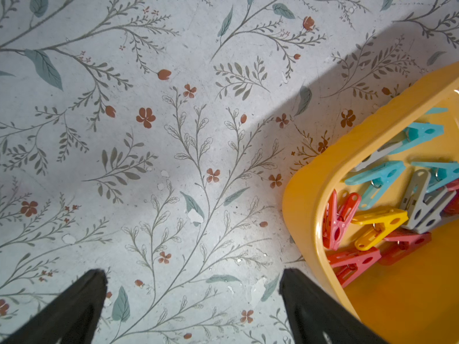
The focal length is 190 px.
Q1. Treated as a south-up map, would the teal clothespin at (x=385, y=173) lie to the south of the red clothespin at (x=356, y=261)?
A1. yes

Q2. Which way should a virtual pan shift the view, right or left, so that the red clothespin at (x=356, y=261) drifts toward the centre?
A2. right

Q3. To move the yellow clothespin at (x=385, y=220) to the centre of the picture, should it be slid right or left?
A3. left

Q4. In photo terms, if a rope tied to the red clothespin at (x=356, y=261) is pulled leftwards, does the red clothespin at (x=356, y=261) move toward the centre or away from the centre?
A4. toward the centre

